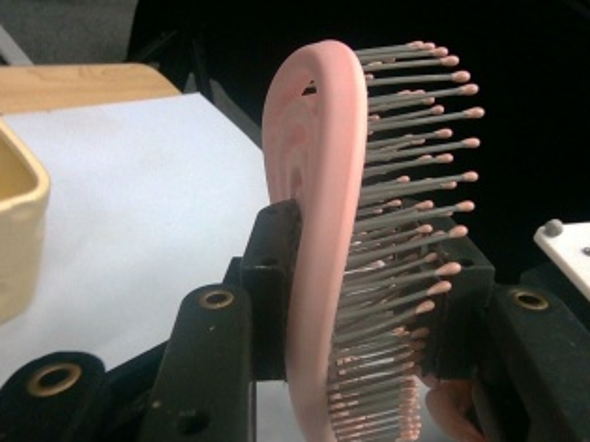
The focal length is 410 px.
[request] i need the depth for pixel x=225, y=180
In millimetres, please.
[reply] 447
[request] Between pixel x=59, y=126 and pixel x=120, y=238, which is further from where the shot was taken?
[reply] pixel x=59, y=126
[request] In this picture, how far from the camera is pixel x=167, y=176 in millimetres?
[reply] 410
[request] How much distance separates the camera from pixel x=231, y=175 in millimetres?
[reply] 458
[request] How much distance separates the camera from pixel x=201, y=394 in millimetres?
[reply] 52
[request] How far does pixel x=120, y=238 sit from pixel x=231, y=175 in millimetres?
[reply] 156
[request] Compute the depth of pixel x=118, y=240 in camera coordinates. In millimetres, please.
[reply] 334
